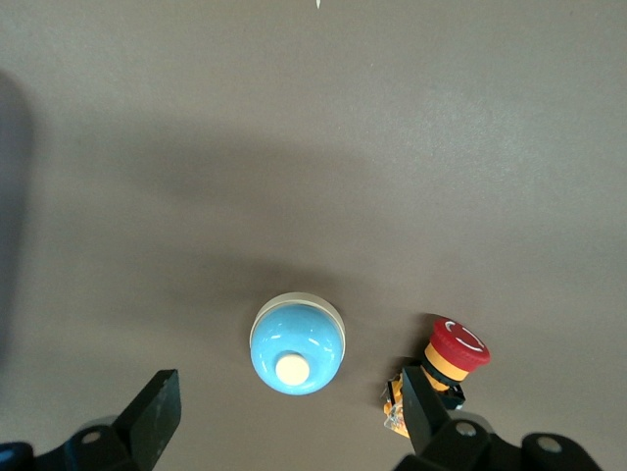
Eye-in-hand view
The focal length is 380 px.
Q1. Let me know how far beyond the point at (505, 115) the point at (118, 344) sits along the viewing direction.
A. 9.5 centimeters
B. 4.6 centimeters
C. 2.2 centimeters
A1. B

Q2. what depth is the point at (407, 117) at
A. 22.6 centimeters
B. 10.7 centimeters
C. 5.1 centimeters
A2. A

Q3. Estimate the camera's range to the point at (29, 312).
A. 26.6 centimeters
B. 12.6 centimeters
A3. A

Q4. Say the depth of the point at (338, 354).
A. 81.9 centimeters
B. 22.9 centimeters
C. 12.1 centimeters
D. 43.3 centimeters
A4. B

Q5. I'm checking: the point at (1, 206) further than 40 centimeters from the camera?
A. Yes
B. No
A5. B

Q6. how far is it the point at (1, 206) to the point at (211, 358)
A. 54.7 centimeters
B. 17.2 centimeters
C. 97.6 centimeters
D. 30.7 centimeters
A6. B

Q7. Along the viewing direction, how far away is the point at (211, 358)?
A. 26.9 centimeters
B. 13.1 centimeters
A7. A

